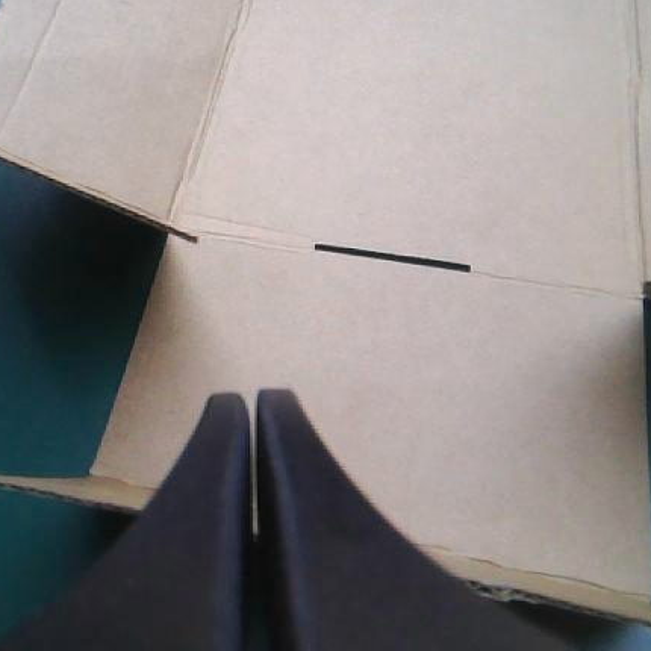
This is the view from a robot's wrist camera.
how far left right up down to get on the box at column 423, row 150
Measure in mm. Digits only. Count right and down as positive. 74, -1
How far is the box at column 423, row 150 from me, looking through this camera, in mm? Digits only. 307
